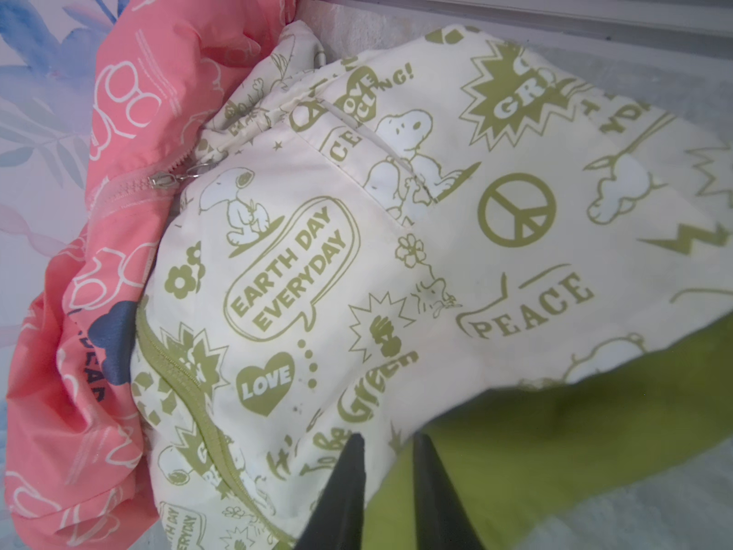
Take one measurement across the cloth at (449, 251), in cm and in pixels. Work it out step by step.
Real size ≈ 18.4 cm
Endpoints: (349, 59), (521, 387)
Size in the image = √((521 − 349)² + (387 − 59)²) = 370 px
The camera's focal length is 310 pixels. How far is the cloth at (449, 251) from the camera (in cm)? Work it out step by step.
Distance = focal length × real size ÷ size in the image = 310 × 18.4 ÷ 370 = 15.4 cm
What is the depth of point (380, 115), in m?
0.16
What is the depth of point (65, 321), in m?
0.20
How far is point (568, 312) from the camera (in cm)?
12.3
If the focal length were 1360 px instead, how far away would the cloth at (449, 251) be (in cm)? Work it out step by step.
Distance = focal length × real size ÷ size in the image = 1360 × 18.4 ÷ 370 = 67.6 cm
